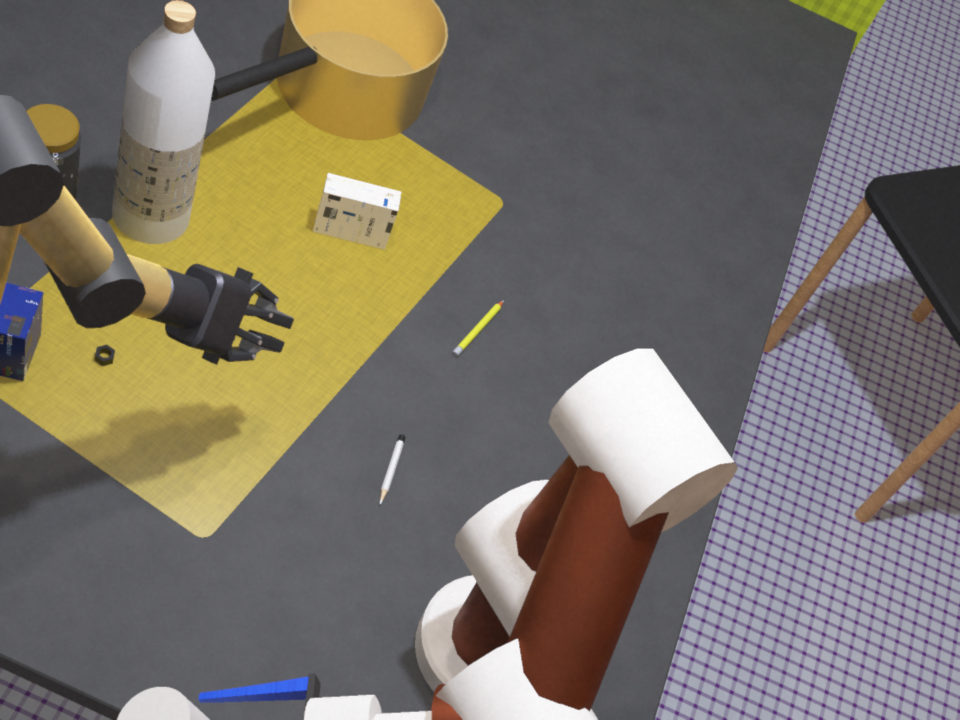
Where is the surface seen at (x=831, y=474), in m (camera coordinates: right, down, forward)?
(0.641, 0.209, 2.686)

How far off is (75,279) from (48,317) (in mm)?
406

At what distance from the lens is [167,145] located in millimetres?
1546

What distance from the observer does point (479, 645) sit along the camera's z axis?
4.602 feet

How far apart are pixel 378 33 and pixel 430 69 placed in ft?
0.59

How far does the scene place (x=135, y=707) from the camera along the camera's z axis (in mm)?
1208

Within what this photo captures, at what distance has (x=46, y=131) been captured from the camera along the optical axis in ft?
5.14

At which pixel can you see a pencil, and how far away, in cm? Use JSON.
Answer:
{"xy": [392, 466], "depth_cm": 158.0}

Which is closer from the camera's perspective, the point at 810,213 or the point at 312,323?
the point at 312,323

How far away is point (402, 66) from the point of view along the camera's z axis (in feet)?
6.39

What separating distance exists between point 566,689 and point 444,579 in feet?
1.27

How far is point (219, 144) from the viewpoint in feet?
5.86

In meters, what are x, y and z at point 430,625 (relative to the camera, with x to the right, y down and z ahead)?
(-0.049, 0.262, 1.452)

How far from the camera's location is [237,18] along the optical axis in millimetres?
1922

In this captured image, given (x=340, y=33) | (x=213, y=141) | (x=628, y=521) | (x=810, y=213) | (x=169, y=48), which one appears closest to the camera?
(x=628, y=521)

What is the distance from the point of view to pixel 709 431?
118.4 centimetres

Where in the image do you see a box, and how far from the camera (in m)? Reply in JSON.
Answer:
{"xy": [357, 211], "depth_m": 1.712}

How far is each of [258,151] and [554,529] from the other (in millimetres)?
788

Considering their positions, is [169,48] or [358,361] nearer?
[169,48]
